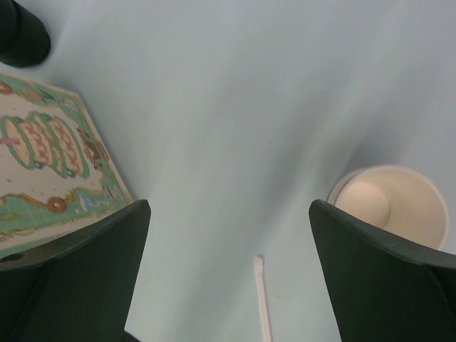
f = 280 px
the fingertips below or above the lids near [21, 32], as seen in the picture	below
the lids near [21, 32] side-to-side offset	left 297 mm
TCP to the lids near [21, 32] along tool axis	322 mm
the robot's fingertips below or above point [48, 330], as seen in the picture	above
